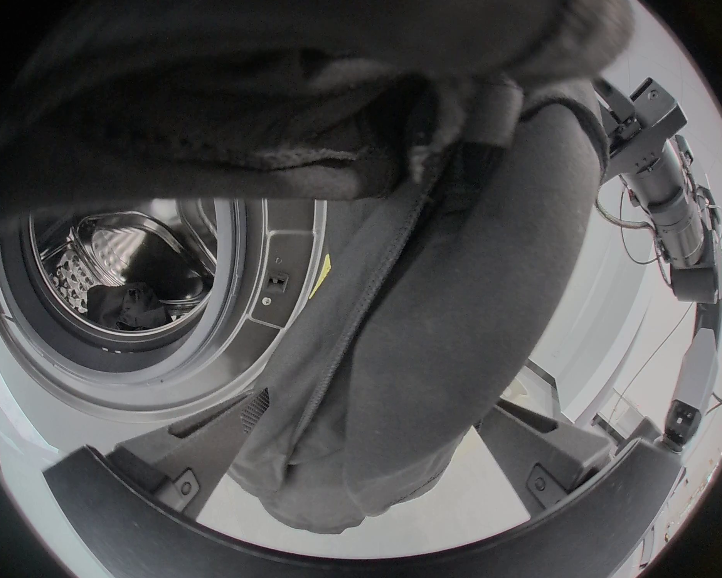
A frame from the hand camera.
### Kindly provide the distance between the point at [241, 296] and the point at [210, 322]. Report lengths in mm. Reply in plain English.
My estimate is 41mm.

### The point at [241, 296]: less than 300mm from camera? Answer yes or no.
yes

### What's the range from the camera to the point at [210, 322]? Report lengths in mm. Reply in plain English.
Around 160mm.

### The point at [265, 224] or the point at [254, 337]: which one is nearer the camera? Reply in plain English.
The point at [265, 224], I think.

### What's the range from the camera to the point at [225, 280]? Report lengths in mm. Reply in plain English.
Maybe 151mm.

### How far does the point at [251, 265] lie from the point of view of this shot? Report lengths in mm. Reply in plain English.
Approximately 162mm.

